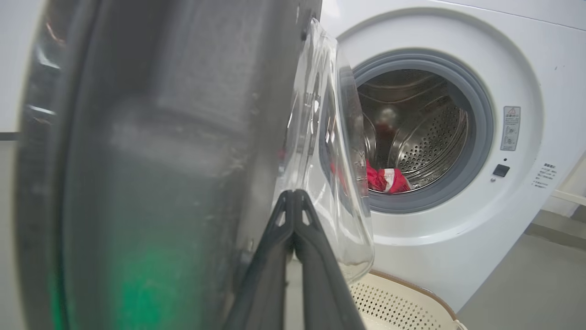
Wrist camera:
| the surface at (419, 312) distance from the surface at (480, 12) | 26.0 inches |
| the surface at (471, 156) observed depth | 17.3 inches |
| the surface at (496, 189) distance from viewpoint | 17.6 inches |
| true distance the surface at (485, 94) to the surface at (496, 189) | 7.7 inches |
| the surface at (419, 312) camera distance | 22.6 inches |
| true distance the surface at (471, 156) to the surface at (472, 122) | 2.7 inches |
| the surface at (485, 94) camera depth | 15.5 inches |
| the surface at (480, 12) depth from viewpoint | 13.2 inches |
